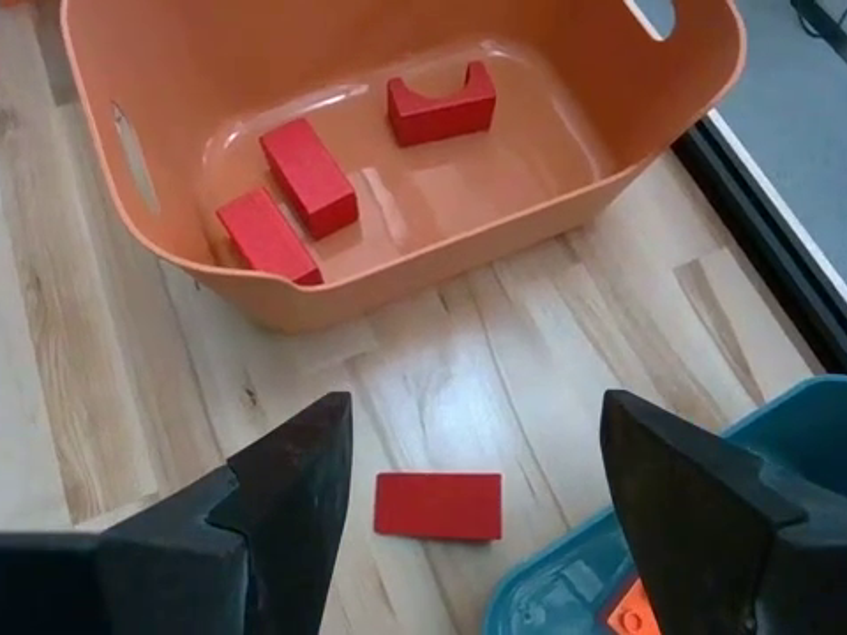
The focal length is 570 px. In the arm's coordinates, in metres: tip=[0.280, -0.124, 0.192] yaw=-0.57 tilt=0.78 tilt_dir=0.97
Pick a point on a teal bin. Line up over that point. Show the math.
Teal bin: at (837, 431)
Where the gripper would land: (426, 515)
Error right in the picture ≈ 0.184 m
Error up in the picture ≈ 0.032 m
Picture right, in the arm's axes = (cos(yaw), sin(yaw)) = (cos(-0.57), sin(-0.57)) = (0.842, -0.540)
Picture up, in the arm's axes = (-sin(yaw), cos(yaw)) = (0.540, 0.842)
Move = error right * picture right + error up * picture up = 0.184 * (0.842, -0.540) + 0.032 * (0.540, 0.842) = (0.172, -0.072) m
Target = tip + move = (0.280, -0.124) + (0.172, -0.072) = (0.452, -0.196) m
Distance to move = sqrt(0.172^2 + (-0.072)^2) = 0.186 m
Lined up before moving (within 0.02 m)? 0.186 >= 0.02, so no
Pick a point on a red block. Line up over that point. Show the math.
Red block: at (311, 177)
Where the gripper would land: (426, 515)
Error right in the picture ≈ -0.065 m
Error up in the picture ≈ 0.175 m
Picture right, in the arm's axes = (cos(yaw), sin(yaw)) = (cos(-0.57), sin(-0.57)) = (0.842, -0.540)
Picture up, in the arm's axes = (-sin(yaw), cos(yaw)) = (0.540, 0.842)
Move = error right * picture right + error up * picture up = -0.065 * (0.842, -0.540) + 0.175 * (0.540, 0.842) = (0.040, 0.182) m
Target = tip + move = (0.280, -0.124) + (0.040, 0.182) = (0.320, 0.058) m
Distance to move = sqrt(0.040^2 + 0.182^2) = 0.186 m
Lined up before moving (within 0.02 m)? 0.186 >= 0.02, so no
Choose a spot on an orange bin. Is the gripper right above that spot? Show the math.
Orange bin: at (202, 71)
Where the gripper would land: (426, 515)
Error right in the picture ≈ -0.132 m
Error up in the picture ≈ 0.239 m
Picture right, in the arm's axes = (cos(yaw), sin(yaw)) = (cos(-0.57), sin(-0.57)) = (0.842, -0.540)
Picture up, in the arm's axes = (-sin(yaw), cos(yaw)) = (0.540, 0.842)
Move = error right * picture right + error up * picture up = -0.132 * (0.842, -0.540) + 0.239 * (0.540, 0.842) = (0.018, 0.273) m
Target = tip + move = (0.280, -0.124) + (0.018, 0.273) = (0.298, 0.149) m
Distance to move = sqrt(0.018^2 + 0.273^2) = 0.274 m
Lined up (within 0.02 m)? 0.274 >= 0.02, so no
